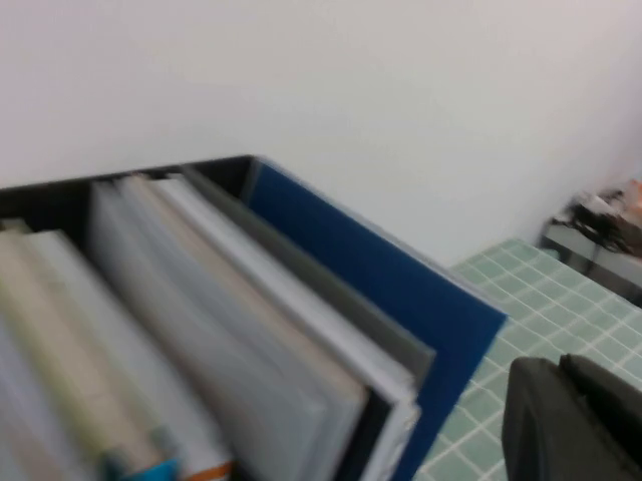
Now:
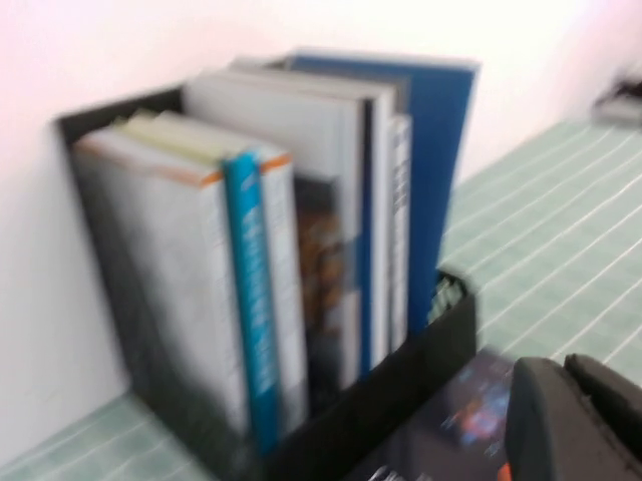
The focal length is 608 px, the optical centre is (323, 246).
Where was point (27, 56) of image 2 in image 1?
out of view
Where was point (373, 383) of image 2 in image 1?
out of view
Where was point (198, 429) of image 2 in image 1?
out of view
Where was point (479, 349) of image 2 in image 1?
out of view
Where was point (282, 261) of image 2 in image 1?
out of view
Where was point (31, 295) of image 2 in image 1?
out of view
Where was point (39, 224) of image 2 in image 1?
out of view
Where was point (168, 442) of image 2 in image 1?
out of view
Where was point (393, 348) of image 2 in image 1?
out of view
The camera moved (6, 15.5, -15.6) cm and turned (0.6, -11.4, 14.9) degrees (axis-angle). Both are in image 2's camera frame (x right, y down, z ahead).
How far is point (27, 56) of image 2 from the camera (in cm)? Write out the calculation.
In image 1: out of view, so can't triangulate
Depth ≈ 44.0 cm
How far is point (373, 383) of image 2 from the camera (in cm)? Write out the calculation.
In image 1: out of view, so can't triangulate
Depth ≈ 49.5 cm
